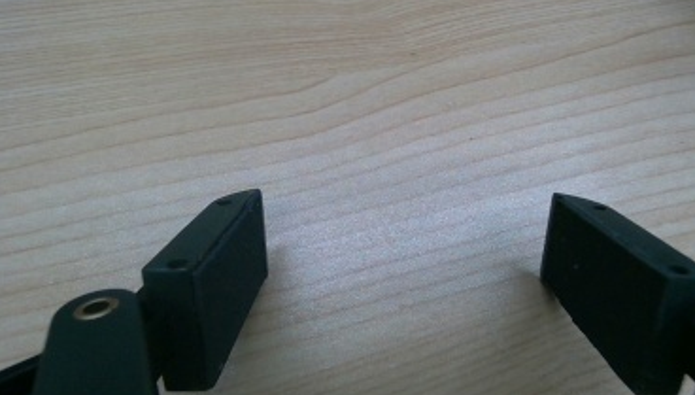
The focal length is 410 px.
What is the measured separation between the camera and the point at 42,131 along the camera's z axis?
13.5 cm

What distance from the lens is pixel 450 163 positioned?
0.417ft

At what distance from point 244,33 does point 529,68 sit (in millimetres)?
106

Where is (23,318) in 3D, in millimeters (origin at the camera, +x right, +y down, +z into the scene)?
(-82, 31, 108)

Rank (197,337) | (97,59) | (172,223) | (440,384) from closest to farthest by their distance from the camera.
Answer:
(197,337) → (440,384) → (172,223) → (97,59)

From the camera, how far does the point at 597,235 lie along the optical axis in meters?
0.071

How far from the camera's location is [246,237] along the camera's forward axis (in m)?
0.081

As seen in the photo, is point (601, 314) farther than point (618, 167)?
No

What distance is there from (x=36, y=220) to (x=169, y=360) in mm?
85

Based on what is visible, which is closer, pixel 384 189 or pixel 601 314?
pixel 601 314

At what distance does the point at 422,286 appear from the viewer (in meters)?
0.110

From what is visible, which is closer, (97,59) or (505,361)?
(505,361)

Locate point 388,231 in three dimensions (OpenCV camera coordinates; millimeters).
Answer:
(12, 10, 117)

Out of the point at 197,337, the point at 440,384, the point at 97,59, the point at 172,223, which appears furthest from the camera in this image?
the point at 97,59

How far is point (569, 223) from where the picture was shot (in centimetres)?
8.0

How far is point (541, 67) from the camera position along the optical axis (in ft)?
0.475

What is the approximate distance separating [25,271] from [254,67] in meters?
0.091

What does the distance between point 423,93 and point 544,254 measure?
0.219ft

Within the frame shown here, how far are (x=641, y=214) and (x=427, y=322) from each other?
0.241 ft

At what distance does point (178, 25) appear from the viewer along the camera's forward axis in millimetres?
156

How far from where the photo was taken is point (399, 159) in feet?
0.420

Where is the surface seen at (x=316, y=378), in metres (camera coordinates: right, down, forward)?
(-0.007, 0.044, 0.100)

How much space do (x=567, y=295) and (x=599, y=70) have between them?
0.099 meters
